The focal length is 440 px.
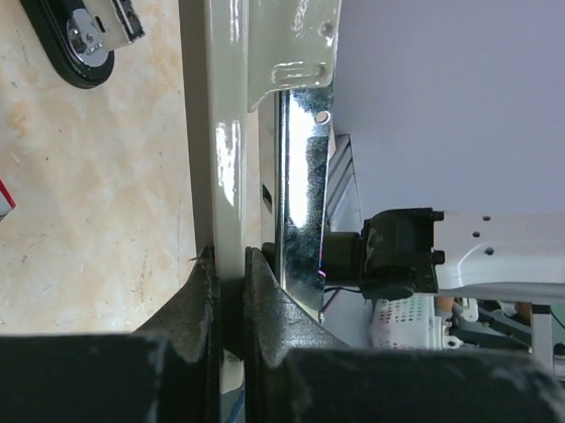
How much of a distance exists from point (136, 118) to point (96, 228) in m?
0.074

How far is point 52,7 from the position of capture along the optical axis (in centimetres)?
18.9

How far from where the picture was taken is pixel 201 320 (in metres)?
0.084

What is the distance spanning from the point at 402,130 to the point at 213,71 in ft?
2.257

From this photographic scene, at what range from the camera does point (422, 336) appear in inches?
31.86

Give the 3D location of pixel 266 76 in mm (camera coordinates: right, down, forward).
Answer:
(-4, -34, 109)

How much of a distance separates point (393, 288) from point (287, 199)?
0.339 meters

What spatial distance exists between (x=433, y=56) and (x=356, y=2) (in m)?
0.140

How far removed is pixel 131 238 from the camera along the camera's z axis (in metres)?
0.253

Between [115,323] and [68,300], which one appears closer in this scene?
[68,300]

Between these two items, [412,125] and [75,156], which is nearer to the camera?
[75,156]

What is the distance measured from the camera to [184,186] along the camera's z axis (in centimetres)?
30.7

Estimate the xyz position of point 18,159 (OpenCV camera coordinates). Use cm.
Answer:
(-11.8, -2.3, 18.2)

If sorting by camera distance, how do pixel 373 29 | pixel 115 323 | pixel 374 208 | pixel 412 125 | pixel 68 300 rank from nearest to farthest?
pixel 68 300 → pixel 115 323 → pixel 373 29 → pixel 412 125 → pixel 374 208

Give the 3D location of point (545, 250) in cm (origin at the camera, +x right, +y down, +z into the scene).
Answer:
(22.7, 3.4, 40.5)

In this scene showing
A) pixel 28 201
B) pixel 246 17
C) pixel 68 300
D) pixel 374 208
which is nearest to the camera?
pixel 246 17

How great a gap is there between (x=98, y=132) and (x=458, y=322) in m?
1.441

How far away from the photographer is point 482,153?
72.4 centimetres

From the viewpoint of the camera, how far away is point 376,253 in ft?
1.477

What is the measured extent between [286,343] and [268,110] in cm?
6.8

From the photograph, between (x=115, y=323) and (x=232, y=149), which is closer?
(x=232, y=149)

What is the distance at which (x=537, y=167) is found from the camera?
2.331 ft

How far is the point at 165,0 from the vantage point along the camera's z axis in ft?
0.939
